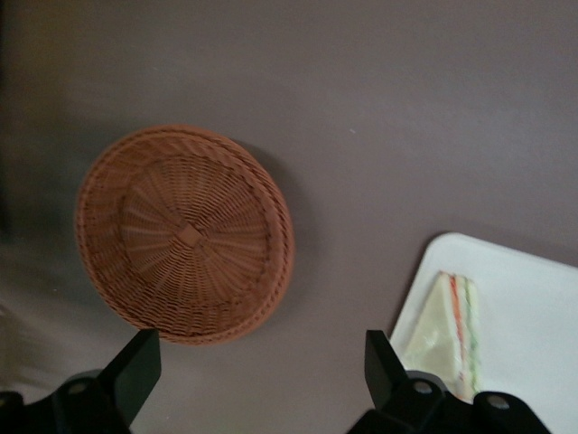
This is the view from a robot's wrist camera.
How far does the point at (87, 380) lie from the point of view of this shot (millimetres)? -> 109 millimeters
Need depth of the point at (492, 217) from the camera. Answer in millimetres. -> 441 millimeters
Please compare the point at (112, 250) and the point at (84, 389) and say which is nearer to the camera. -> The point at (84, 389)
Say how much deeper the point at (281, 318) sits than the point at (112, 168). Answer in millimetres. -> 67 millimeters
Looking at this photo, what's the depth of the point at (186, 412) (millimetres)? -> 578 millimeters
